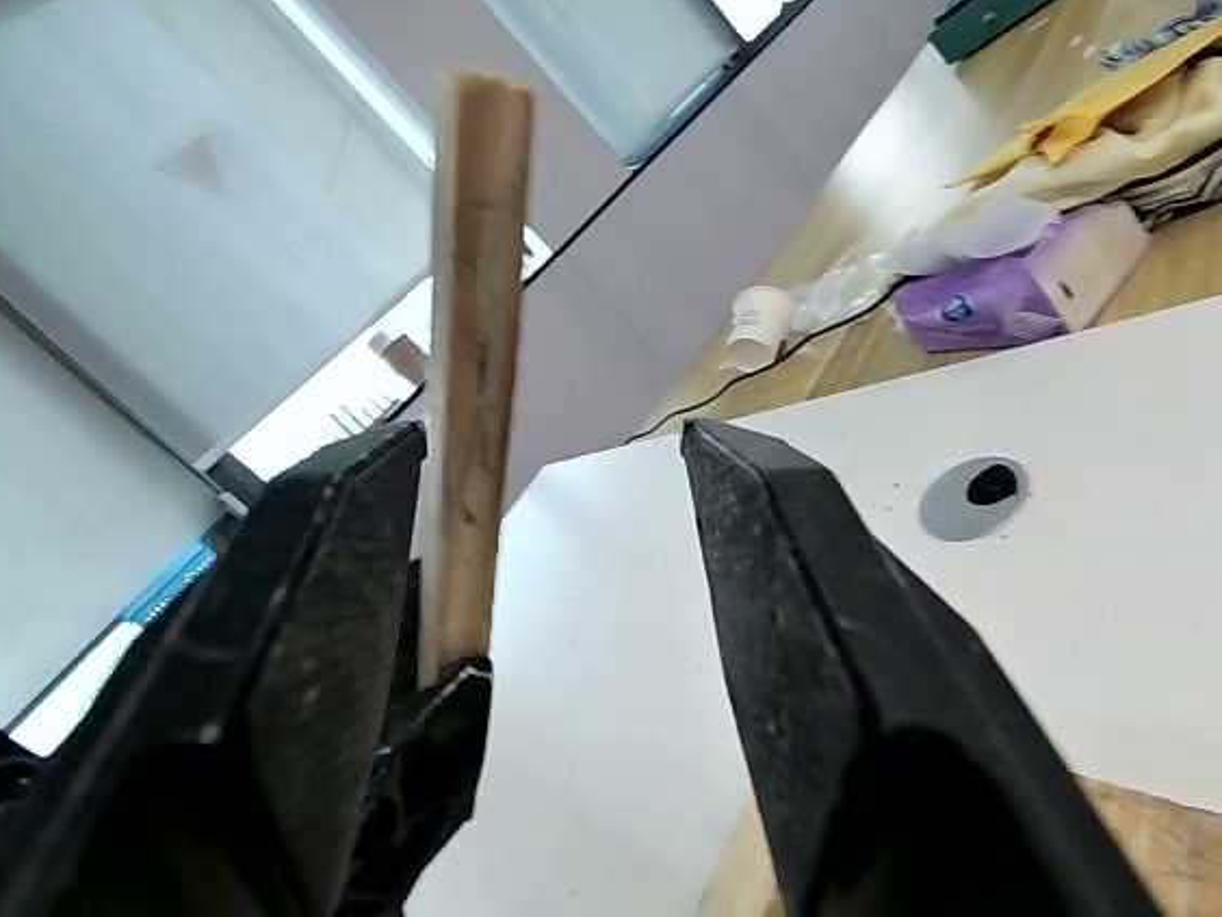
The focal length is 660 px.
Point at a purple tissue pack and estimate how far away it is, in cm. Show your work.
Location: (1045, 289)
Endpoints: (1012, 251), (1050, 336)
Span in the image = √((1050 − 1012)² + (336 − 251)²) = 93 px
Actual span ≈ 5.9 cm
Distance from the camera = focal length × actual span / span in the image = 660 × 5.9 / 93 = 41.9 cm
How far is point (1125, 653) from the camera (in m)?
0.247
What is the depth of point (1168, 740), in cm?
21.6
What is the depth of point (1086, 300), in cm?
40.7
